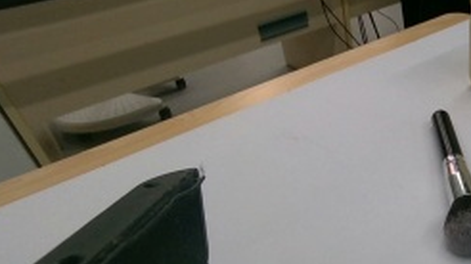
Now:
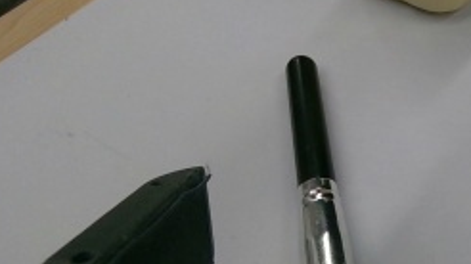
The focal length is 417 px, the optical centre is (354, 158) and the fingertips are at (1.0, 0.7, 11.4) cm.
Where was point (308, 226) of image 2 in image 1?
[450, 169]
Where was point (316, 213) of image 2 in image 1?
[454, 165]
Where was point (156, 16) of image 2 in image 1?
[345, 93]
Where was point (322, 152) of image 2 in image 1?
[456, 147]
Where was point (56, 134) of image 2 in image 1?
[286, 138]
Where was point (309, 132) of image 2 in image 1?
[447, 141]
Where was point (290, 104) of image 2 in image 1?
[434, 130]
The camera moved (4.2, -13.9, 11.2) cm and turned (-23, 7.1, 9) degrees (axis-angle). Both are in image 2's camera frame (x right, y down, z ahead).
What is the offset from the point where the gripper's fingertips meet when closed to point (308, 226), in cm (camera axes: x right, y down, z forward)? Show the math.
Same point in image 1: (450, 169)
Lens distortion: small
Without the rotation = (450, 169) rotated by (23, -7.1, -9) degrees = (389, -17)
Parallax in y = -17 - 226 = -243 px
Pixels from centre = -17 - 158 = -175 px
Depth = (focal length * move down - pixels from centre * move ahead) / parallax = (417 * (-13.9) - (-175) * 11.2) / (-243) = (-5796.3 - (-1960)) / (-243) = -3836.3 / (-243) = 15.8 cm
Right of the camera = (x - centre x) * depth / focal length = (308 - 354) * 15.8 / 417 = -1.7 cm
Down from the camera = (y - centre y) * depth / focal length = (226 - 158) * 15.8 / 417 = 2.6 cm
From the fingertips = (right, down, depth) - fingertips = (-1.7, 2.6, 15.8) - (1.0, 0.7, 11.4) = (-2.7, 1.9, 4.4) cm
Between the fingers? no
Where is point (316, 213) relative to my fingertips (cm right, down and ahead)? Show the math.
Same point in image 1: (454, 165)
Lens distortion: small
Without the rotation = (454, 165) rotated by (23, -7.1, -9) degrees = (392, -22)
Parallax in y = -22 - 213 = -235 px
Pixels from centre = -22 - 158 = -180 px
Depth = (focal length * move down - pixels from centre * move ahead) / parallax = (417 * (-13.9) - (-180) * 11.2) / (-235) = (-5796.3 - (-2016)) / (-235) = -3780.3 / (-235) = 16.1 cm
Right of the camera = (x - centre x) * depth / focal length = (316 - 354) * 16.1 / 417 = -1.5 cm
Down from the camera = (y - centre y) * depth / focal length = (213 - 158) * 16.1 / 417 = 2.1 cm
From the fingertips = (right, down, depth) - fingertips = (-1.5, 2.1, 16.1) - (1.0, 0.7, 11.4) = (-2.5, 1.4, 4.7) cm
Between the fingers? no
